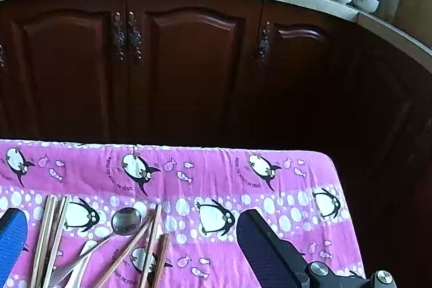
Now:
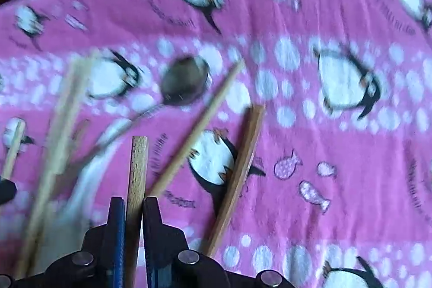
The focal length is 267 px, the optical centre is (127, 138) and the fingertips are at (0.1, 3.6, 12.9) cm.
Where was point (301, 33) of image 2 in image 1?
[191, 195]
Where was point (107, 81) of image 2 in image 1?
[79, 218]
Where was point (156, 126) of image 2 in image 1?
[112, 245]
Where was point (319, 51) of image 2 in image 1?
[200, 204]
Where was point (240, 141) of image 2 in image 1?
[158, 251]
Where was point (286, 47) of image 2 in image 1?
[182, 203]
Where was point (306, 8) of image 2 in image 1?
[195, 182]
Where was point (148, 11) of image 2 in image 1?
[106, 177]
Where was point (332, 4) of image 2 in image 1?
[210, 178]
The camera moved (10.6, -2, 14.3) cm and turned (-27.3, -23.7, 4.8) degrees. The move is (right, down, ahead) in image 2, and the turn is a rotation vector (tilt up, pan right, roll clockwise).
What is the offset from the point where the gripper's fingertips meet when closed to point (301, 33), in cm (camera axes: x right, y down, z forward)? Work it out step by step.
In image 1: (191, 195)
Lens distortion: too large to triangulate
Estimated depth ≈ 15.0 cm
Right of the camera ≈ 12.4 cm
Down from the camera ≈ -7.5 cm
Offset = (right, down, depth) - fingertips = (12.4, -7.5, 15.0) - (0.1, 3.6, 12.9) = (12.3, -11.1, 2.1) cm
Is that point where the fingertips would close? no
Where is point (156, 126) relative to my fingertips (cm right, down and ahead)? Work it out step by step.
In image 1: (112, 245)
Lens distortion: small
Without the rotation = (112, 245) rotated by (27.3, 23.7, -4.8) degrees = (230, 109)
Shift in x = 230 - 156 = 74 px
Pixels from centre = 230 - 127 = 103 px
Depth = (focal length * move right - pixels from centre * move ahead) / shift = (267 * 10.6 - 103 * 14.3) / 74 = (2830.2 - 1472.9) / 74 = 1357.3 / 74 = 18.3 cm
Right of the camera = (x - centre x) * depth / focal length = (156 - 127) * 18.3 / 267 = 2.0 cm
Down from the camera = (y - centre y) * depth / focal length = (126 - 138) * 18.3 / 267 = -0.8 cm
Offset = (right, down, depth) - fingertips = (2.0, -0.8, 18.3) - (0.1, 3.6, 12.9) = (1.9, -4.4, 5.4) cm
Is that point where the fingertips would close? no
